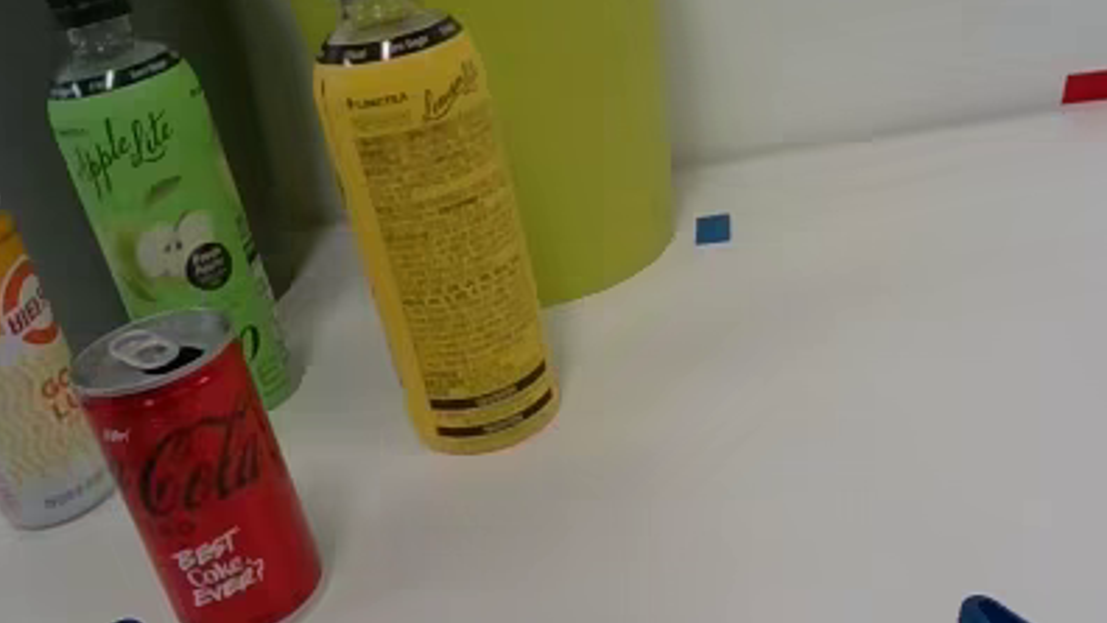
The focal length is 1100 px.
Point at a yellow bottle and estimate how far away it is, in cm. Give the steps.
Location: (406, 118)
Edges: (348, 204), (503, 164)
Span in pixels = √((503 - 348)² + (204 - 164)²) = 160 px
Actual span ≈ 5.9 cm
Depth = focal length · actual span / span in pixels = 1100 · 5.9 / 160 = 40.6 cm
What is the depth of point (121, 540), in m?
0.44
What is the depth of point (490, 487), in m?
0.43
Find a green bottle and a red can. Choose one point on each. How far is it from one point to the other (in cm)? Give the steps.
Green bottle: at (141, 143), depth ≈ 45.0 cm
Red can: at (183, 428), depth ≈ 33.6 cm
Offset across the image ≈ 12.0 cm
Depth offset = 45.0 - 33.6 = 11.4 cm
Distance = √(offset across the image² + depth offset²) = √(12.0² + 11.4²) = 16.6 cm
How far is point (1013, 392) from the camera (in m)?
0.42
